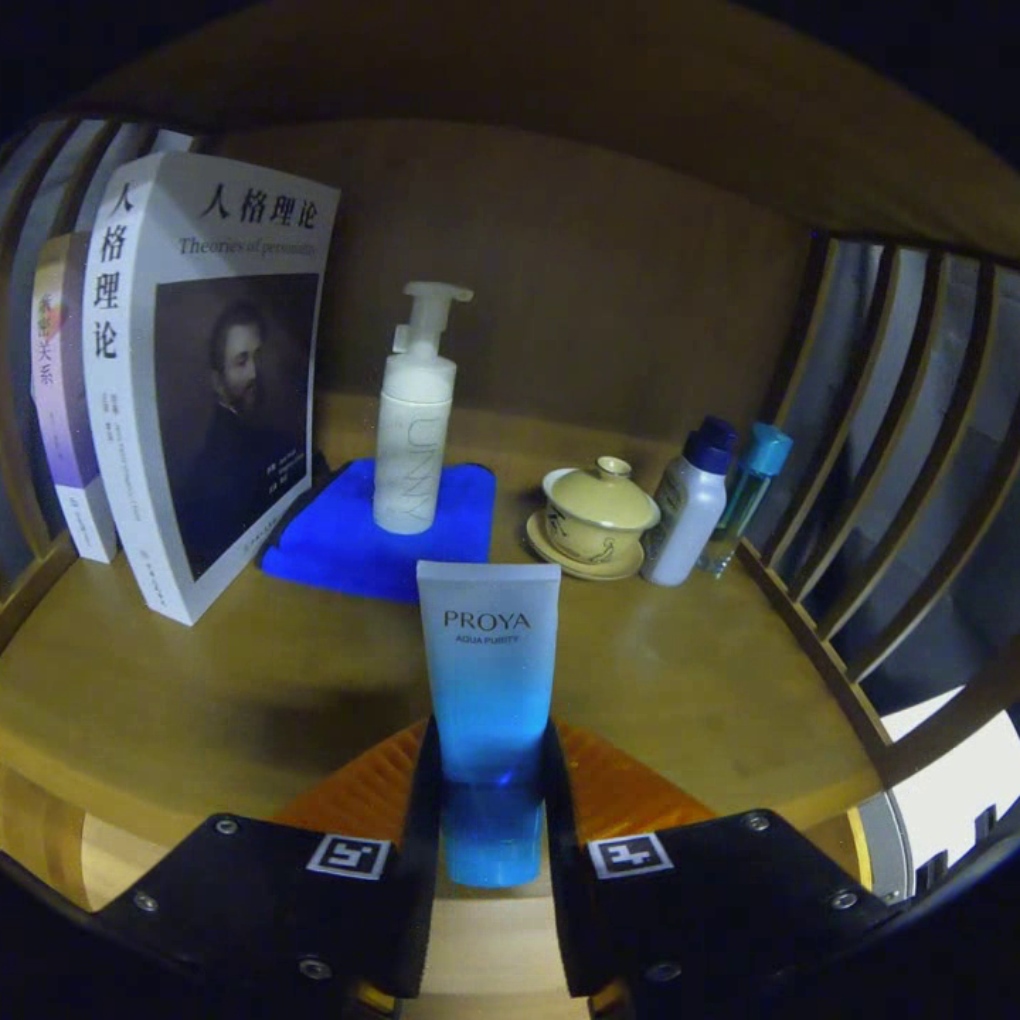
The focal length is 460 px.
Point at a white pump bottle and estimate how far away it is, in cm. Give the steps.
Location: (415, 420)
Endpoints: (380, 401), (450, 413)
Size in the image = √((450 − 380)² + (413 − 401)²) = 71 px
Actual size ≈ 4.1 cm
Depth = focal length × actual size ÷ size in the image = 460 × 4.1 ÷ 71 = 26.6 cm
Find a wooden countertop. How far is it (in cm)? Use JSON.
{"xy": [210, 696], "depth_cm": 17.7}
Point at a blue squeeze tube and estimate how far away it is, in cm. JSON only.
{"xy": [490, 680], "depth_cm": 11.8}
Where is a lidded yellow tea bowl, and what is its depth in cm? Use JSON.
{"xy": [599, 519], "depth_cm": 27.6}
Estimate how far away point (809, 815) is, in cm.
15.3
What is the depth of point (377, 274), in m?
0.282
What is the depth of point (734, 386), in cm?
35.1
